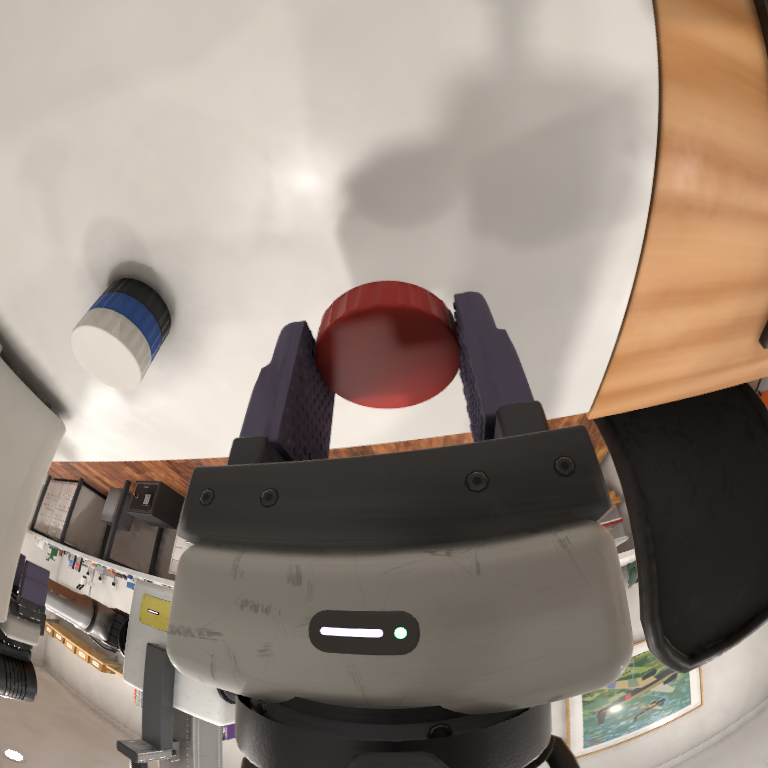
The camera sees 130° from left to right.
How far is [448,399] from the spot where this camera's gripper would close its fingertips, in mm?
128

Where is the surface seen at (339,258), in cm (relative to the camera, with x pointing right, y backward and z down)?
(-2.2, -16.2, -6.3)

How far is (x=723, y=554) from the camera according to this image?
0.315 m

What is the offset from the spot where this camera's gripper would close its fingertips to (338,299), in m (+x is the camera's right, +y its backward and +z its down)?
(-0.018, 0.013, -0.014)

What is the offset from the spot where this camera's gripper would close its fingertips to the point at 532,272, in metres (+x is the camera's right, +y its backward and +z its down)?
(0.079, -0.035, -0.045)

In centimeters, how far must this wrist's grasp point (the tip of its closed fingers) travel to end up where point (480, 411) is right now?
5.5

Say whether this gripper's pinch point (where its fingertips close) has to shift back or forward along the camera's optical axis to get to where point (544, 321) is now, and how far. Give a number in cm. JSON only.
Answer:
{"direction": "forward", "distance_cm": 6.0}

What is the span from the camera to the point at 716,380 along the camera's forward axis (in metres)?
0.233

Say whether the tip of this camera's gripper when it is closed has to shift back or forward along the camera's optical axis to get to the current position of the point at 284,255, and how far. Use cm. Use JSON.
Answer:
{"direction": "forward", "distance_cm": 2.8}

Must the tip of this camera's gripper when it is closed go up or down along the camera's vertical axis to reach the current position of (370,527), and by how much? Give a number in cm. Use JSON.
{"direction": "down", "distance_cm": 4.2}

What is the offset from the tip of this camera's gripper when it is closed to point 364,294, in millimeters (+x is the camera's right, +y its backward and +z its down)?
(-8, 23, -14)

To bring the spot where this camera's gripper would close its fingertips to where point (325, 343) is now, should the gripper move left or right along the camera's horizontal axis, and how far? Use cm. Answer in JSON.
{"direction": "left", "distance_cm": 2.2}

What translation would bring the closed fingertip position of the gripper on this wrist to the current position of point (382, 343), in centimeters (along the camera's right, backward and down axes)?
(-0.2, 1.6, 0.2)

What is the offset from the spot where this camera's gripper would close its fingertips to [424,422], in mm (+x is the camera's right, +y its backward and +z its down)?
(31, -138, 46)

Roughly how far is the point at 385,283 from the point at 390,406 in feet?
0.174

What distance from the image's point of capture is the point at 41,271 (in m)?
0.141

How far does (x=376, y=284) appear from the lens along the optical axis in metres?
0.112

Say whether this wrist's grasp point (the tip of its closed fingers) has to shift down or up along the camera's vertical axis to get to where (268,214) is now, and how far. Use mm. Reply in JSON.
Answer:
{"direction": "up", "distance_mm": 65}

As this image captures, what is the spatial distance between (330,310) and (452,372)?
5.0cm

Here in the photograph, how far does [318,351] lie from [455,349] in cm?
4.8
